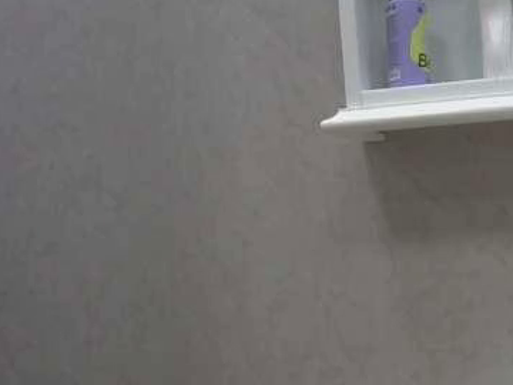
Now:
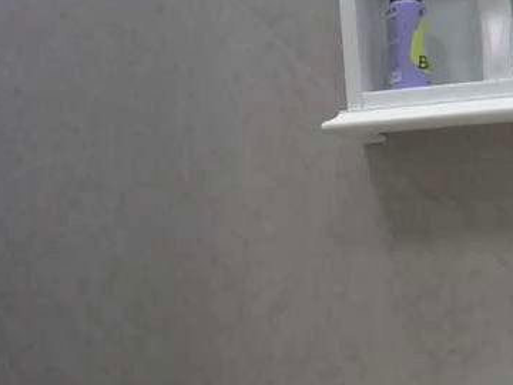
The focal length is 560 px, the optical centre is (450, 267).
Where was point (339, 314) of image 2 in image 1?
[339, 314]
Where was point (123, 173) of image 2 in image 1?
[122, 172]
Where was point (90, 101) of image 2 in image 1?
[89, 100]
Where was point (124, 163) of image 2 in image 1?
[123, 162]
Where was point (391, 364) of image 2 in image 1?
[390, 364]
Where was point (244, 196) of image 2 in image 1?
[243, 195]
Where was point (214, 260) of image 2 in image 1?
[213, 259]
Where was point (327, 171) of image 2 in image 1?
[326, 170]
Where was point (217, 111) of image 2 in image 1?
[216, 110]
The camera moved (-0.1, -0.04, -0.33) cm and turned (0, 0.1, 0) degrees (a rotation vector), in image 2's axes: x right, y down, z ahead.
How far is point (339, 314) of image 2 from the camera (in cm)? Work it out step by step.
Same point in image 1: (339, 314)
Lens distortion: small
Without the rotation = (339, 314) rotated by (0, -0.1, 0) degrees = (338, 314)
Parallax in x = 338 − 339 = -1 px, too small to triangulate
Estimated depth ≈ 73.3 cm
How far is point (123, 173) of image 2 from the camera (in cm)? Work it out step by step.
Same point in image 1: (122, 172)
Lens distortion: small
Without the rotation = (122, 172) rotated by (0, -0.1, 0) degrees = (121, 172)
Parallax in x = 121 − 123 = -2 px, too small to triangulate
Estimated depth ≈ 76.6 cm
